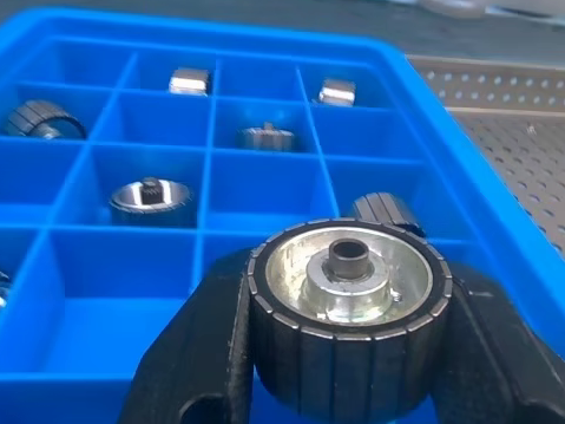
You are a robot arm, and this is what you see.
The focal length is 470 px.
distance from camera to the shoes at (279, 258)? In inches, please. no shoes in this image
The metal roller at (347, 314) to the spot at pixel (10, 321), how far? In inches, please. 4.3 in
